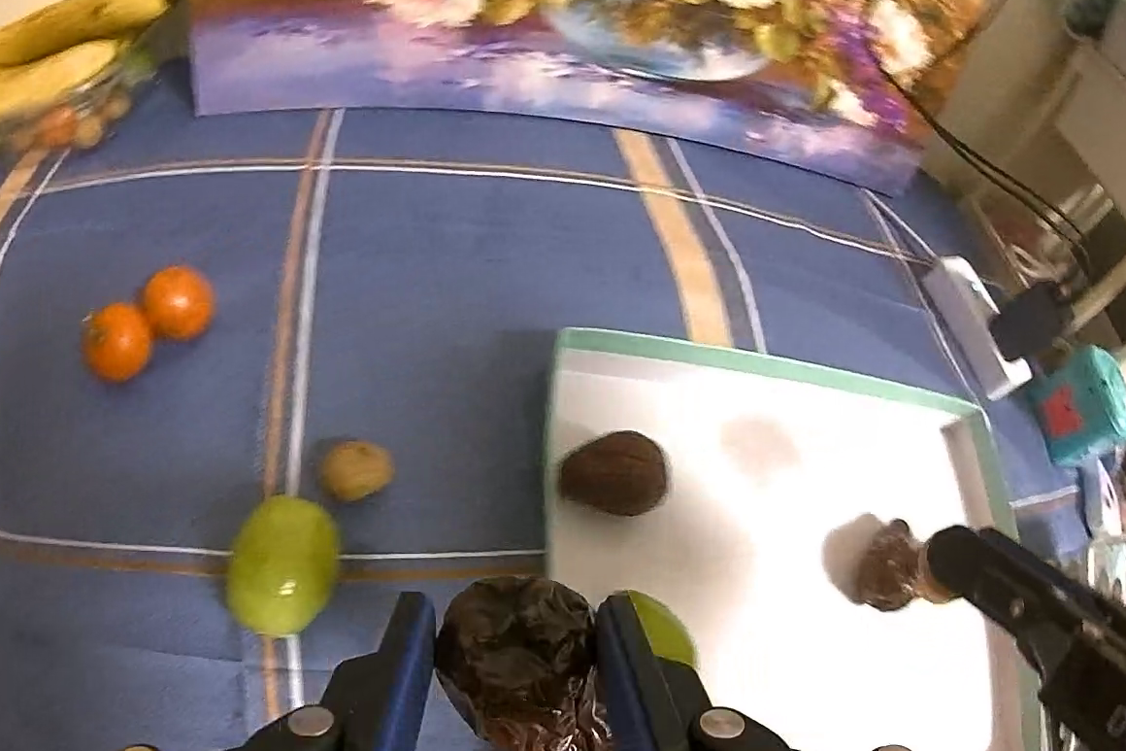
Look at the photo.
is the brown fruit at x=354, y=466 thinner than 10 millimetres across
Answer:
No
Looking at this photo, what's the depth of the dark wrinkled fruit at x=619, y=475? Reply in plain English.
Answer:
The camera is 229 millimetres from the dark wrinkled fruit at x=619, y=475.
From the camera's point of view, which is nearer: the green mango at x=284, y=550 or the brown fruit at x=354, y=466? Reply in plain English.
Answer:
That's the green mango.
